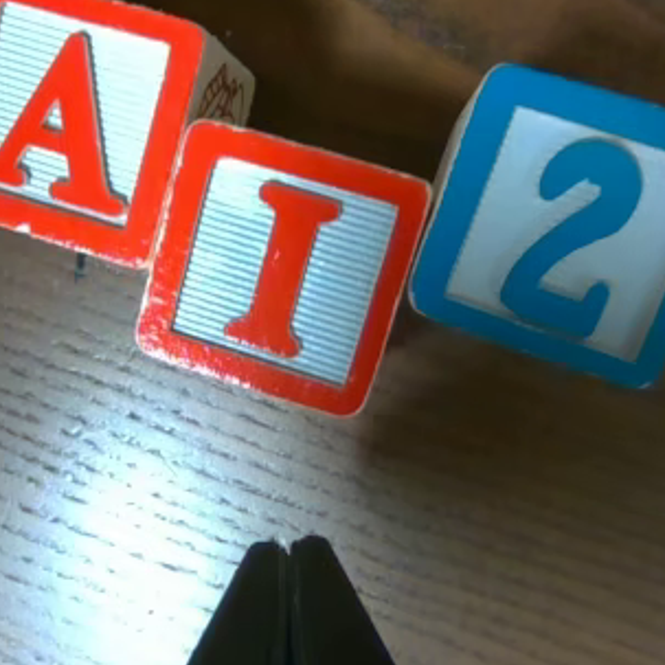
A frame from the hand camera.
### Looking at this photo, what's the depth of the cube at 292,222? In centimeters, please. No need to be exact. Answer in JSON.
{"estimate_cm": 8}

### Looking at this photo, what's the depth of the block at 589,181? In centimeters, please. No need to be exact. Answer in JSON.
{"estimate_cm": 8}

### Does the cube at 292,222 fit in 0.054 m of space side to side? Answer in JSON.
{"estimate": true}

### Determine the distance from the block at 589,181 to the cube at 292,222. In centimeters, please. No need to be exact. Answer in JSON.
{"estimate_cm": 3}

